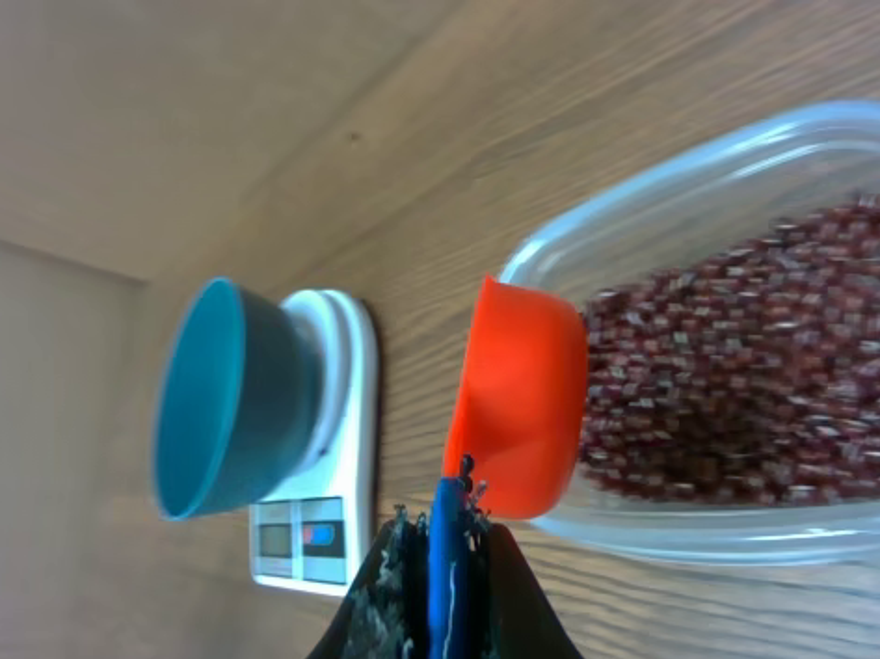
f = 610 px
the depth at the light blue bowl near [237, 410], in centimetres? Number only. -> 35.2
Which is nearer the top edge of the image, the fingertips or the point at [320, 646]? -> The fingertips.
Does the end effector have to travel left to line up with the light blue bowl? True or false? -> True.
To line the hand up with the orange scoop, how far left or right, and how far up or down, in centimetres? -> right by 1.2 and up by 0.2
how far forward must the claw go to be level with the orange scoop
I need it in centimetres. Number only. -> 4.7
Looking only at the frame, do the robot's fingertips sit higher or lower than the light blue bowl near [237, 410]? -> Lower.
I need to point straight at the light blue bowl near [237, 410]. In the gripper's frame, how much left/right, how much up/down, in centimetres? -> left by 13.5 and down by 11.7
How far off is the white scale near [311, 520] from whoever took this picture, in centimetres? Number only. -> 42.2
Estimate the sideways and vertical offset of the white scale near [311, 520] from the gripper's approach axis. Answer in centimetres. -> left by 11.0 and down by 22.3
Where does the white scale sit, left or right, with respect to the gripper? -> left
